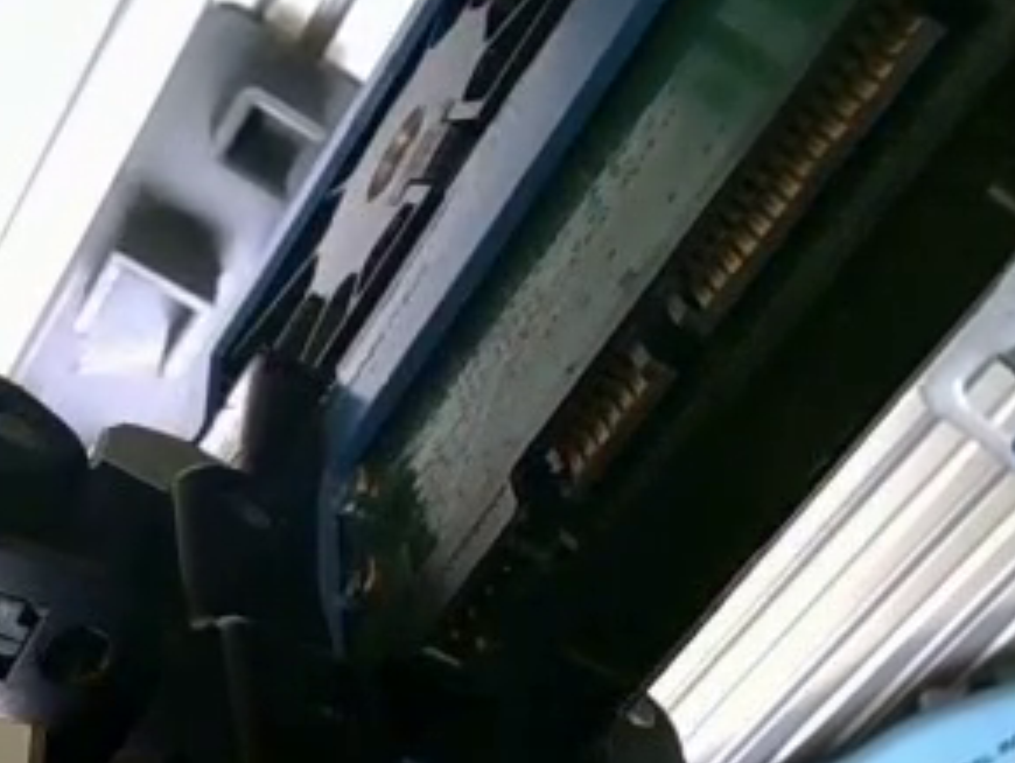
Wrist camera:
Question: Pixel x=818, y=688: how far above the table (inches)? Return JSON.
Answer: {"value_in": 0.0}

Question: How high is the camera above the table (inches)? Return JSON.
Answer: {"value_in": 18.9}

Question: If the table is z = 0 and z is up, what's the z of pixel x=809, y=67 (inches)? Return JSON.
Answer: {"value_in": 14.9}

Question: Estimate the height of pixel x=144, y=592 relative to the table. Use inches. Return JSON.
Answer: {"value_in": 15.2}

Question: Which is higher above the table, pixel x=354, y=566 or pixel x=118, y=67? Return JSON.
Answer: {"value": "pixel x=354, y=566"}

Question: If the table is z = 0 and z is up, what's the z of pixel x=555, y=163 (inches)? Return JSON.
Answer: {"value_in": 14.0}

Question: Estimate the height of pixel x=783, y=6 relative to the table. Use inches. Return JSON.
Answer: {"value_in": 14.7}

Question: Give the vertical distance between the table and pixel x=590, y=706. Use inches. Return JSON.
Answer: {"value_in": 15.3}

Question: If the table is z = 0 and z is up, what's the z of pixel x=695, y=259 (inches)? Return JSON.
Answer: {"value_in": 15.0}

